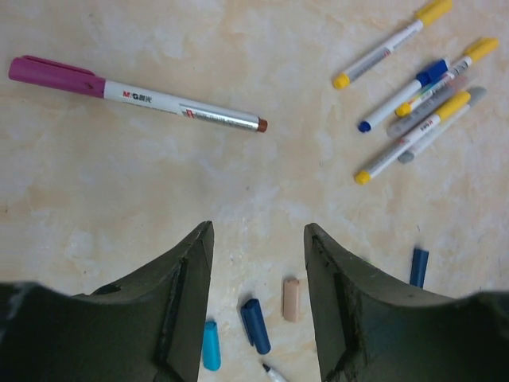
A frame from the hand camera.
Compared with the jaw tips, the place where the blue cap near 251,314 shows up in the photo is lower.
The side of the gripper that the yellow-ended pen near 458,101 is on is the right.
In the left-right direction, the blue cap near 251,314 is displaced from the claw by 0.6 cm to the left.
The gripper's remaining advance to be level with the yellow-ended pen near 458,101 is 16.4 cm.
